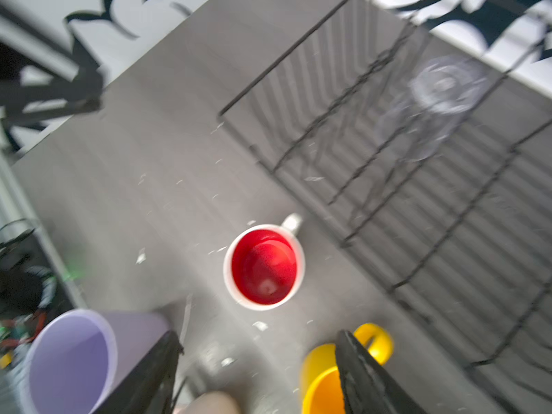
larger camera distance the spot at (371, 306) or the spot at (326, 390) = spot at (371, 306)
sensor-to-spot at (249, 105) distance (metres) = 0.409
depth diff the spot at (223, 43) - the spot at (374, 220) (metres) = 0.116
the spot at (221, 331) camera range (metres) = 0.309
straight-line distance the spot at (371, 306) to the spot at (195, 331) (metres) = 0.238
range to the spot at (195, 331) (metres) = 0.310
est. distance the spot at (223, 43) to the spot at (374, 220) (metres) = 0.419
